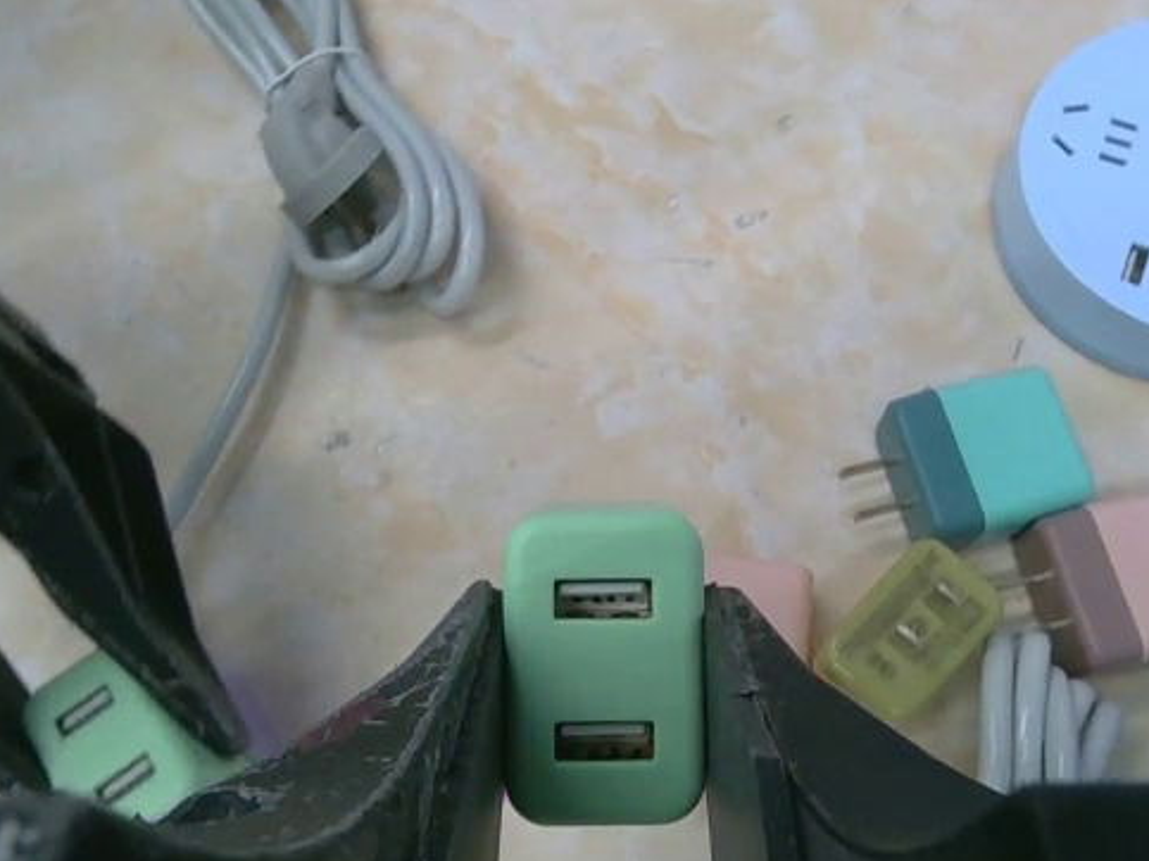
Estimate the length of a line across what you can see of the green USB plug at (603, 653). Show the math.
Real span ≈ 4.0 cm
Edges: (603, 507), (603, 824)
Span in the image = 824 − 507 = 317 px
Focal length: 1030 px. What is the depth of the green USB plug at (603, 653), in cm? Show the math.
Depth = focal length × real span ÷ span in the image = 1030 × 4.0 ÷ 317 = 13.0 cm
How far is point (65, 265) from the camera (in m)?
0.335
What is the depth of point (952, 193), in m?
0.324
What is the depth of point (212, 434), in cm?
31.0
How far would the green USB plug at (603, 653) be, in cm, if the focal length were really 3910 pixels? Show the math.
Depth = focal length × real span ÷ span in the image = 3910 × 4.0 ÷ 317 = 49.3 cm
